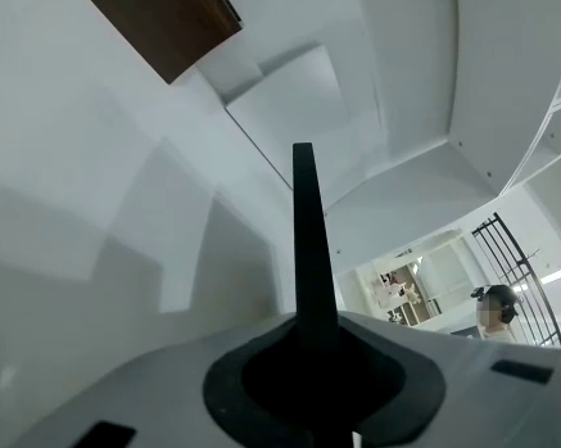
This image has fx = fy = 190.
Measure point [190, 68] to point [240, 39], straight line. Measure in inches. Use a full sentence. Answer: In the real scene, point [190, 68] and point [240, 39] are separated by 3.6 inches, point to point.
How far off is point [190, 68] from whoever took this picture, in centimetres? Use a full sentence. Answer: The distance between the lens and point [190, 68] is 22.5 centimetres.
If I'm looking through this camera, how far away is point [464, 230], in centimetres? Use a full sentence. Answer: In this image, the depth of point [464, 230] is roughly 119.6 centimetres.
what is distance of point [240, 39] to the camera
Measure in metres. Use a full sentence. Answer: The estimated depth of point [240, 39] from the camera is 0.229 metres.
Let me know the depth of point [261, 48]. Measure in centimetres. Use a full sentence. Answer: In camera coordinates, point [261, 48] has a depth of 24.8 centimetres.
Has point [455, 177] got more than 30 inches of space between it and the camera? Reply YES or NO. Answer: NO
